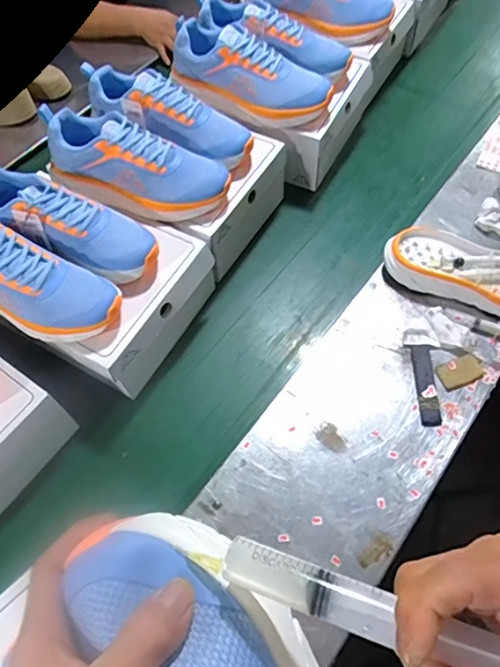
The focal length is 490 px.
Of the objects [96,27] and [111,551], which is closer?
[111,551]

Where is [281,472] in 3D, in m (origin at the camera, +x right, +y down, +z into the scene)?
(0.042, 0.187, 0.665)

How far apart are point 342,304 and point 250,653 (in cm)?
63.3

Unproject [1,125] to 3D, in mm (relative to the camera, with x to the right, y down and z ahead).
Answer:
(-568, -475, 1128)

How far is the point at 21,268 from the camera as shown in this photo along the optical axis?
0.617m

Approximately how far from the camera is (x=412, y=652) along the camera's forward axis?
192mm

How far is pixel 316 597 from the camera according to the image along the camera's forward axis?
0.730ft

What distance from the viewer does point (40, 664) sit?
9.03 inches

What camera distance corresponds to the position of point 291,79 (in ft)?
2.745

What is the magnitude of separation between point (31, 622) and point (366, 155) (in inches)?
39.19

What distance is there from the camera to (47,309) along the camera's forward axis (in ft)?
2.035

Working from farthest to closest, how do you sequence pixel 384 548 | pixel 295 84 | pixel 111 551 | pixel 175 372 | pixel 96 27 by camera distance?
pixel 96 27
pixel 295 84
pixel 175 372
pixel 384 548
pixel 111 551

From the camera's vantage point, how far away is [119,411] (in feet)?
2.419

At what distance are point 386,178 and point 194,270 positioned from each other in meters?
0.488

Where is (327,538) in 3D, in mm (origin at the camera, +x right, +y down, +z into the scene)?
(97, 258, 620)

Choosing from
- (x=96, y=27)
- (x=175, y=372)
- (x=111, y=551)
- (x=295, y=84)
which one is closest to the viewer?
(x=111, y=551)

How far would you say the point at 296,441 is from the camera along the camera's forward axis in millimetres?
683

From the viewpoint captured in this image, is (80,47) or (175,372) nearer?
(175,372)

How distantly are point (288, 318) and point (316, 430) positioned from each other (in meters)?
0.205

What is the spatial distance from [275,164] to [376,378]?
1.348 ft

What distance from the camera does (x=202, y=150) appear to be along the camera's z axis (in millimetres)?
772

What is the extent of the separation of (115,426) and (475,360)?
53.8 centimetres

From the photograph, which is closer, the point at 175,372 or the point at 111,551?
the point at 111,551
